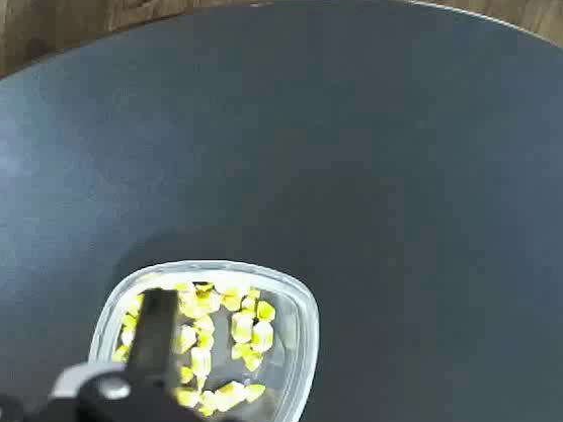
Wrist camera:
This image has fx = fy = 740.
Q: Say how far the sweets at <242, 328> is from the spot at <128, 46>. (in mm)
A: 236 mm
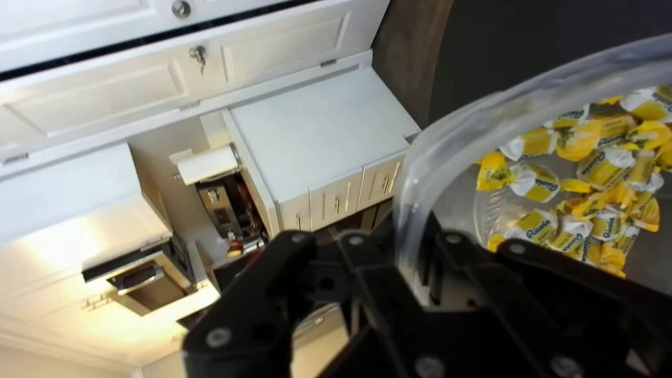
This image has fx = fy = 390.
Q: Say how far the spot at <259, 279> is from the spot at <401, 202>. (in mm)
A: 62 mm
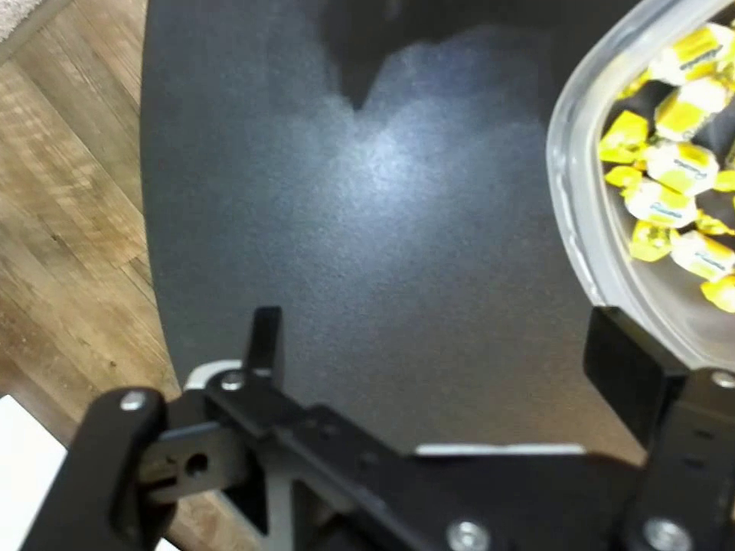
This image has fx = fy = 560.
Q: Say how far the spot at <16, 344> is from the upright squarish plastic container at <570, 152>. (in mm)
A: 1608 mm
